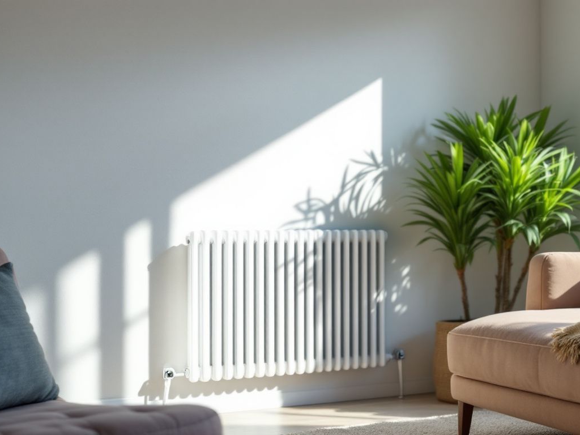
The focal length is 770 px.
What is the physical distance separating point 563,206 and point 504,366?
144 centimetres

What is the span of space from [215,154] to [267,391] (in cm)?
113

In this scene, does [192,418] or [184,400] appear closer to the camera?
[192,418]

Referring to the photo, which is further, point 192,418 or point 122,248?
point 122,248

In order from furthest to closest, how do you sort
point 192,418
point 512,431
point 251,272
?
point 251,272, point 512,431, point 192,418

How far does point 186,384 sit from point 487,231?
5.94 ft

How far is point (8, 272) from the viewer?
2.05 m

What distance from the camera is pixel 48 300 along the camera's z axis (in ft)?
10.6

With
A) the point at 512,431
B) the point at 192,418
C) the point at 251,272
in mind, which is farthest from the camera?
the point at 251,272

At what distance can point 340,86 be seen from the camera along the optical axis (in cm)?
384

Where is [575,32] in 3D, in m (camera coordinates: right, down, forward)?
(1.54, -1.00, 4.12)

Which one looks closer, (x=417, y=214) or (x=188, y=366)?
(x=188, y=366)

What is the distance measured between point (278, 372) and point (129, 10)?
1744 mm

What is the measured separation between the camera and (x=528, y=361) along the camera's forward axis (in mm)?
2457

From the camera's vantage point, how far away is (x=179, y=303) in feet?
11.4

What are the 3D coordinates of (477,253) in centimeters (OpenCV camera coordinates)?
(102, 20, 417)

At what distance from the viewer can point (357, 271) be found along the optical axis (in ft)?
12.3

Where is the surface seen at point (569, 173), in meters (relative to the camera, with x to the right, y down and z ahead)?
(1.37, -0.22, 3.75)

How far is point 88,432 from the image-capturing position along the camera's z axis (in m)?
1.49

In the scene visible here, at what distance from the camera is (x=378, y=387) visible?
391 cm

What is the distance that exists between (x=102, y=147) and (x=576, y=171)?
7.11ft

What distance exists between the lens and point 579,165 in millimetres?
4091

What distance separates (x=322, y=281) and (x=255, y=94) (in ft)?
3.07
